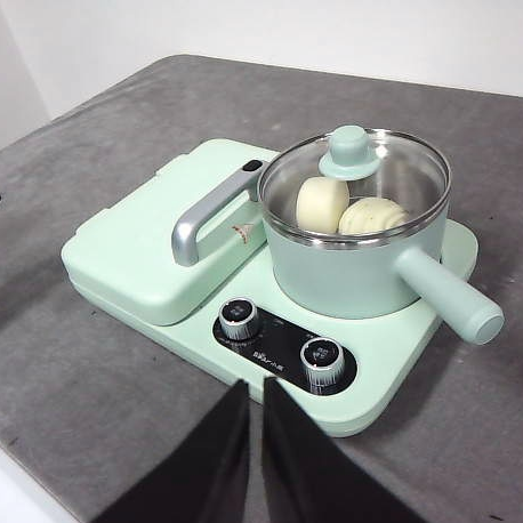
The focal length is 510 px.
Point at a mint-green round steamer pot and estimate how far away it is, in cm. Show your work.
Pixel: (370, 274)
Edges: (278, 283), (445, 223)
Apparent size = √((445 − 278)² + (283 − 223)²) = 177 px
Actual size ≈ 14.8 cm
Depth = focal length × actual size / apparent size = 510 × 14.8 / 177 = 42.6 cm
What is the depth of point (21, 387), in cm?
51.2
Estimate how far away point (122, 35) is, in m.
1.226
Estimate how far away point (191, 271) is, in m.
0.464
